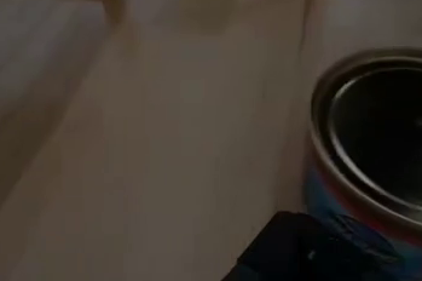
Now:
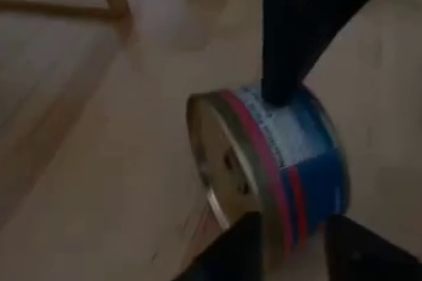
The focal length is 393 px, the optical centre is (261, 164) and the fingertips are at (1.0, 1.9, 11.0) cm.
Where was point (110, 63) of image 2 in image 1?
[99, 43]
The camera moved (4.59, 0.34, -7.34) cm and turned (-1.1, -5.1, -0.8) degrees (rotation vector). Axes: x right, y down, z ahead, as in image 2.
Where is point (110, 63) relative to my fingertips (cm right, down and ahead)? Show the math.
Match in image 1: (99, 43)
Lens distortion: small
With the camera's turn undone = (99, 43) rotated by (1.1, 5.1, 0.8) degrees = (139, 37)
Disparity in x = 139 - 110 = 29 px
Pixels from centre = 139 - 261 = -122 px
Depth = (focal length × move right - pixels from centre × move ahead) / disparity = (393 × 4.59 - (-122) × (-7.34)) / 29 = (1803.87 - 895.48) / 29 = 908.39 / 29 = 31.3 cm
Right of the camera = (x - centre x) × depth / focal length = (110 - 261) × 31.3 / 393 = -12.0 cm
Down from the camera = (y - centre y) × depth / focal length = (63 - 164) × 31.3 / 393 = -8.0 cm
From the fingertips = (right, down, depth) - fingertips = (-12.0, -8.0, 31.3) - (1.0, 1.9, 11.0) = (-13.0, -9.9, 20.3) cm
Between the fingers? no
